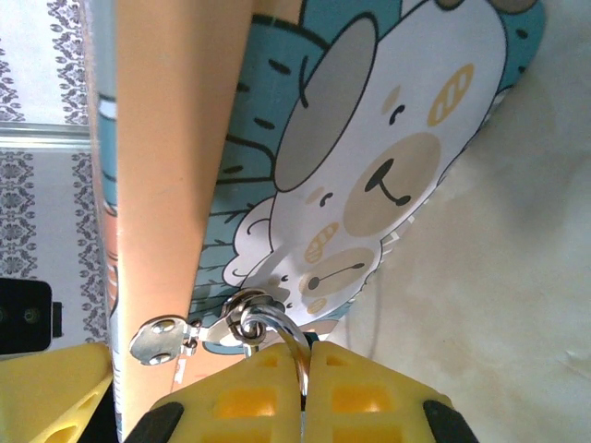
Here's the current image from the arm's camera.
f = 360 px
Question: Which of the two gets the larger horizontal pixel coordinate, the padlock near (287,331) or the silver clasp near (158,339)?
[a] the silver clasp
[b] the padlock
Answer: [b] the padlock

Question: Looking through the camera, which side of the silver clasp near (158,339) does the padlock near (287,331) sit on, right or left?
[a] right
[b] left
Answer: [a] right

